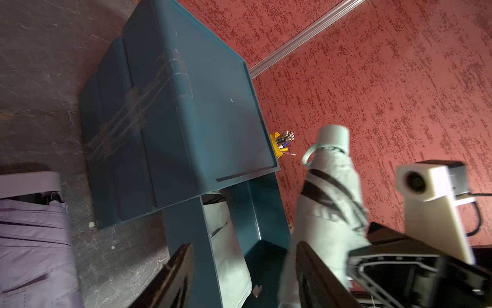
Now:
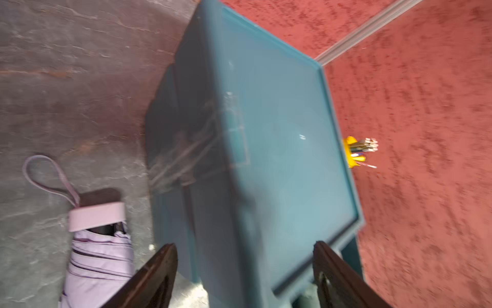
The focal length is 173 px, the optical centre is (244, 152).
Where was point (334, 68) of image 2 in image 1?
[262, 80]
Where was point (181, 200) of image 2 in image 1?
[134, 148]
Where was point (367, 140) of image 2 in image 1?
[287, 132]
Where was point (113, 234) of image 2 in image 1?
[47, 203]
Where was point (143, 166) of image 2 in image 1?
[79, 144]
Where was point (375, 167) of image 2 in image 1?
[295, 155]
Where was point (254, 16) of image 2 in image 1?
hidden
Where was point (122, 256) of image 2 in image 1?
[59, 224]
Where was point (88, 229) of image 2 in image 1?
[12, 198]
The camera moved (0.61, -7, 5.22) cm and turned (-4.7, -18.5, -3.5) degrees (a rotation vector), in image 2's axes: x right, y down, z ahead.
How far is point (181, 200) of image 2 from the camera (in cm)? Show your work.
In image 1: (134, 148)
Lens distortion: small
Without the rotation = (134, 148) rotated by (4.7, 18.5, 3.5) degrees = (201, 131)
Parallax in y = 131 - 200 = -69 px
Pixels from centre = 131 - 152 = -21 px
Depth = (focal length * move down - pixels from centre * move ahead) / parallax = (173 * (-7) - (-21) * 5.22) / (-69) = (-1211 - (-109.62)) / (-69) = -1101.38 / (-69) = 16.0 cm
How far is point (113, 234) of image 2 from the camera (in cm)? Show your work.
In image 1: (47, 203)
Lens distortion: small, but non-square pixels can throw off triangulation
Depth by eye ~ 21.4 cm
